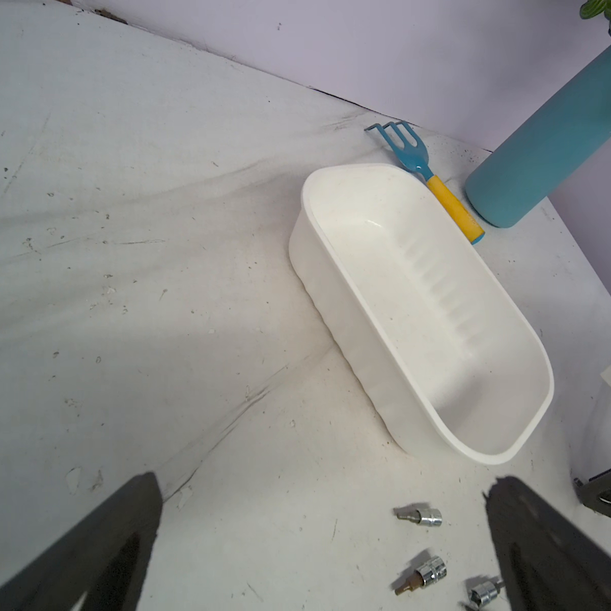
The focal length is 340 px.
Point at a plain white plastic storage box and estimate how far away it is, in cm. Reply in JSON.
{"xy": [434, 334], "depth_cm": 34.5}
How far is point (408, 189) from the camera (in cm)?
35.1
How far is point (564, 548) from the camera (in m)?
0.069
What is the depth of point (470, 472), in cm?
28.8
